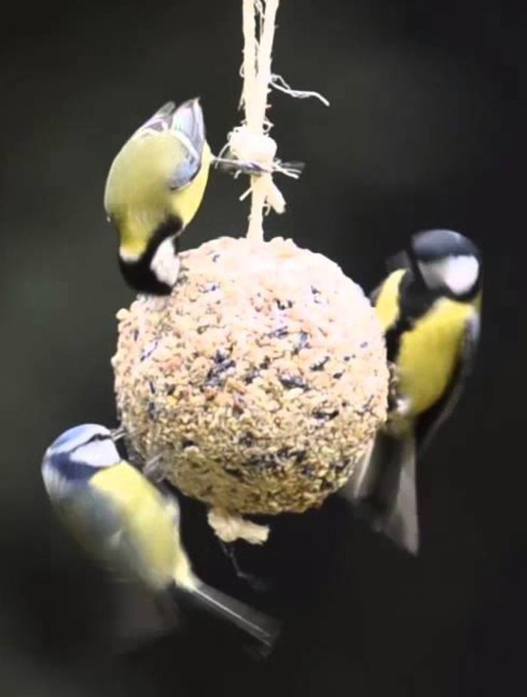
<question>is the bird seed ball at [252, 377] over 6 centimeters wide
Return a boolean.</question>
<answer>True</answer>
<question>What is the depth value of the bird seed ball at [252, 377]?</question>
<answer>Looks like 72.6 centimeters.</answer>
